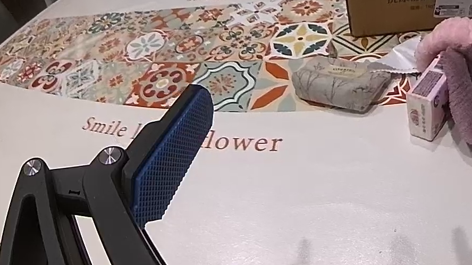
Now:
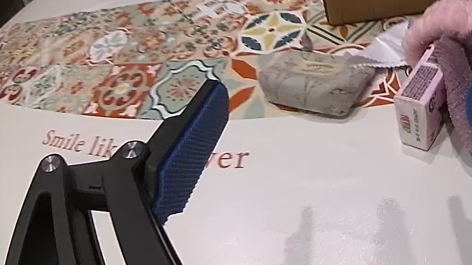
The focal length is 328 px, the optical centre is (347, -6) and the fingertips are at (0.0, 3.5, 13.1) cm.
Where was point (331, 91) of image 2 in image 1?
[355, 89]
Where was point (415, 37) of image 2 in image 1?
[425, 48]
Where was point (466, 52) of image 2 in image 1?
[467, 61]
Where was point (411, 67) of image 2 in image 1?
[421, 72]
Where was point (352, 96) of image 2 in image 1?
[371, 95]
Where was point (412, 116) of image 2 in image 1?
[420, 110]
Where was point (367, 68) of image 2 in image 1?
[384, 73]
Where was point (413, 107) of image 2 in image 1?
[421, 102]
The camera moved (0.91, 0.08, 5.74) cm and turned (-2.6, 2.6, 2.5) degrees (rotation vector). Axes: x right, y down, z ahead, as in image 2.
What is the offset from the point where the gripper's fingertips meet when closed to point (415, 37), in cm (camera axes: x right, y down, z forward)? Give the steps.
Match in image 1: (425, 48)
Lens distortion: small
Corrected for the turn = (425, 48) rotated by (2.6, -2.6, -2.5) degrees = (411, 29)
Shift in y = 29 - 37 = -8 px, too small to triangulate
Depth by eye ≈ 26.9 cm
Right of the camera ≈ 5.7 cm
Down from the camera ≈ 3.7 cm
From the fingertips = (right, down, depth) - fingertips = (5.7, 3.7, 26.9) - (0.0, 3.5, 13.1) = (5.7, 0.2, 13.8) cm
Between the fingers? no
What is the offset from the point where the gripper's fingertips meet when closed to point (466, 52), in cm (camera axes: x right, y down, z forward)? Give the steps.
Match in image 1: (467, 61)
Lens distortion: too large to triangulate
Depth by eye ≈ 24.1 cm
Right of the camera ≈ 9.4 cm
Down from the camera ≈ 4.5 cm
From the fingertips = (right, down, depth) - fingertips = (9.4, 4.5, 24.1) - (0.0, 3.5, 13.1) = (9.4, 1.0, 11.0) cm
Between the fingers? no
